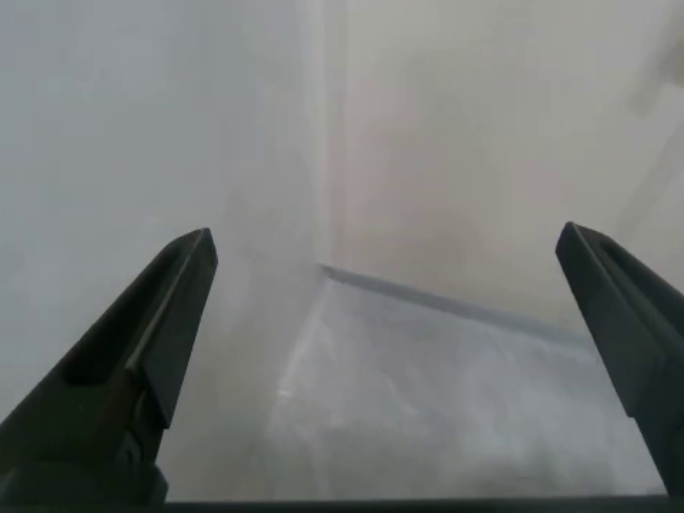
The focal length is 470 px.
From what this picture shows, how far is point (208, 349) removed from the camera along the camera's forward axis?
0.517 metres

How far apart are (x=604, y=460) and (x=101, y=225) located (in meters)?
0.782

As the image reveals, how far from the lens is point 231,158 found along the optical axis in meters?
0.434

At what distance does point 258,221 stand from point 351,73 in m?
0.199

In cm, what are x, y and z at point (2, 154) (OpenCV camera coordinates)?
(-17.2, -5.2, 23.9)

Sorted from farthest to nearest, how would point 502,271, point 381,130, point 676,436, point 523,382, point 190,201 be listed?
1. point 523,382
2. point 502,271
3. point 381,130
4. point 190,201
5. point 676,436

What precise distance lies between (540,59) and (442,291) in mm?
385

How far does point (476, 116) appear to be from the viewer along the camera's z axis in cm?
51.6

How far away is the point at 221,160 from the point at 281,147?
0.375ft

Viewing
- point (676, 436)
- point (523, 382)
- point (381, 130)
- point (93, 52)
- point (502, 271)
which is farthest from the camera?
point (523, 382)

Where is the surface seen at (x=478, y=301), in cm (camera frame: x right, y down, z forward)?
(21.6, 7.1, 73.0)

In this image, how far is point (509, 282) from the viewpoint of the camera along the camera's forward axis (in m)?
0.679

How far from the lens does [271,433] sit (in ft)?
2.499

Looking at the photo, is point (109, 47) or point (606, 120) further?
point (606, 120)

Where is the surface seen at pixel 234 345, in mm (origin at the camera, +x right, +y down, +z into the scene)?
(-132, 109, 575)

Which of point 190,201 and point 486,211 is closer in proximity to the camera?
point 190,201

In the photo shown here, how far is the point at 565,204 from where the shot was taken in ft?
1.824

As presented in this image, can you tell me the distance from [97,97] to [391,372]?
2.113 feet

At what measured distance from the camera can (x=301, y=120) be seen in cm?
54.7

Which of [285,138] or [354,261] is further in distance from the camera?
[354,261]

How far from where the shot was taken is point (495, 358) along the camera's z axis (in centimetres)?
80.8

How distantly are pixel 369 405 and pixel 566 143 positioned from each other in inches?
19.88

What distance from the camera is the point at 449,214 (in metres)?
0.628
